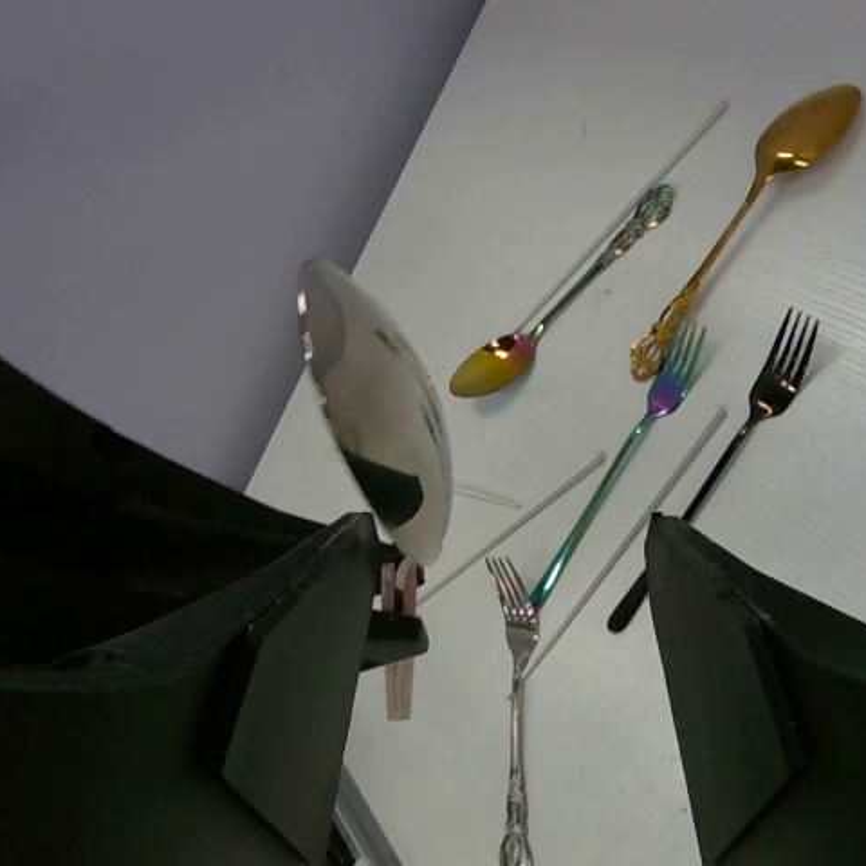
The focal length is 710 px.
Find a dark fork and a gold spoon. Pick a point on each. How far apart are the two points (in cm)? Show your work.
Dark fork: pixel (780, 377), depth ≈ 38.7 cm
Gold spoon: pixel (805, 134), depth ≈ 39.4 cm
Difference across the image ≈ 13.8 cm
Depth difference = 39.4 - 38.7 = 0.7 cm
Straight-line distance = √(difference across the image² + depth difference²) = √(13.8² + 0.7²) = 13.8 cm
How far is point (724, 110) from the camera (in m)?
0.447
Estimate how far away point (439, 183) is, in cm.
62.3
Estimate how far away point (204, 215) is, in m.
0.615
